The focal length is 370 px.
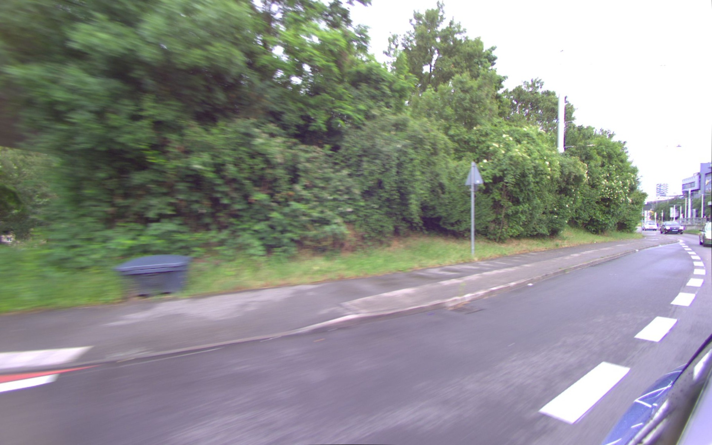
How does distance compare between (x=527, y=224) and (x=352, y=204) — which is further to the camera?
(x=527, y=224)

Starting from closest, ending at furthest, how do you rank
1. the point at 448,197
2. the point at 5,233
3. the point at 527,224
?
the point at 448,197 → the point at 527,224 → the point at 5,233

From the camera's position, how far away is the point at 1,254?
25.4ft

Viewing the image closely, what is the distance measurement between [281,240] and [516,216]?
1106 centimetres

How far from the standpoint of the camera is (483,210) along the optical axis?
14530 millimetres

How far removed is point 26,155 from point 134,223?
9.39ft

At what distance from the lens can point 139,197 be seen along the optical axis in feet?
29.3

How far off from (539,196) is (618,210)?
1412cm

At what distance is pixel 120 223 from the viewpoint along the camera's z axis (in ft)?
27.6

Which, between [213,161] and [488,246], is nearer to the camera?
[213,161]

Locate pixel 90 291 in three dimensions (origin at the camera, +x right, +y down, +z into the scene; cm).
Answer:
(-457, 124, 644)

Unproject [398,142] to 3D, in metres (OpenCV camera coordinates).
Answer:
(1.35, -2.12, 10.68)

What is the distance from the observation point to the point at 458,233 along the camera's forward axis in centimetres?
1545

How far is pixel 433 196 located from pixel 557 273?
451cm

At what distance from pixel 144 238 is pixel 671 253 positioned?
2127 centimetres

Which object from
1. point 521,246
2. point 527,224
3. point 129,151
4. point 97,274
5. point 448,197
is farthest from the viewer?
point 527,224

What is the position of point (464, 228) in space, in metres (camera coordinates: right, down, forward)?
(4.45, 0.39, 14.43)

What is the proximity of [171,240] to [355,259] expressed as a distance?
14.9 feet

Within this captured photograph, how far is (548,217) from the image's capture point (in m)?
18.9

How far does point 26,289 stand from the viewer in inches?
255

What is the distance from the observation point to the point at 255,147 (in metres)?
8.46

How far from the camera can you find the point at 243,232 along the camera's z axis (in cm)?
914

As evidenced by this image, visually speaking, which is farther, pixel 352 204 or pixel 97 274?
pixel 352 204
